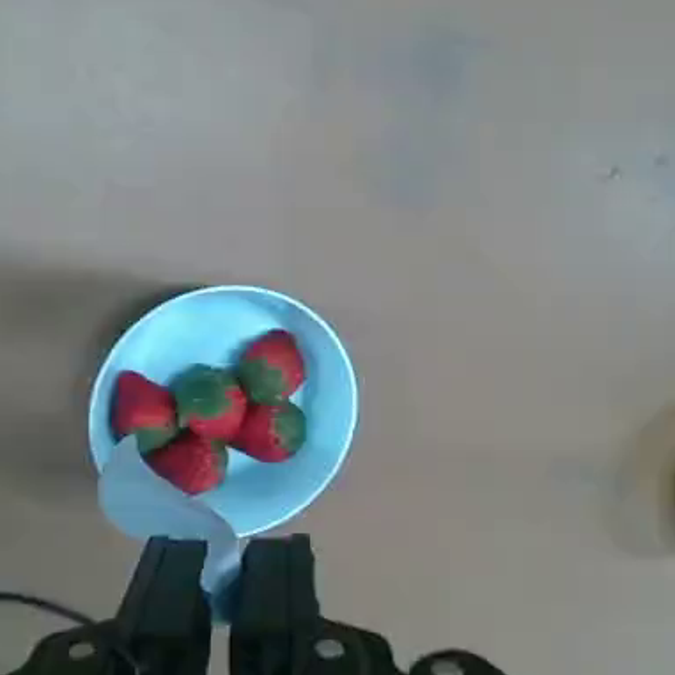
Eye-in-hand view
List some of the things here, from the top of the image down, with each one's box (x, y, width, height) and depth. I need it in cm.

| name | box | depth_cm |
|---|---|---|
| light blue bowl | [89, 285, 269, 252] | 32.4 |
| red strawberry | [237, 330, 68, 74] | 31.0 |
| red strawberry | [172, 365, 74, 76] | 30.2 |
| red strawberry | [112, 370, 65, 84] | 30.7 |
| red strawberry | [230, 402, 76, 60] | 31.9 |
| red strawberry | [145, 432, 82, 64] | 31.6 |

